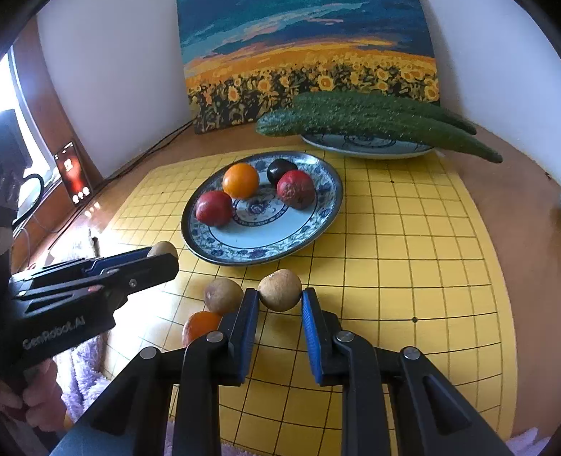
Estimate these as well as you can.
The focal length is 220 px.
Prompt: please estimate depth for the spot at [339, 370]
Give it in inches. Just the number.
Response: 2.5

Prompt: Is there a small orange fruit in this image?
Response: yes

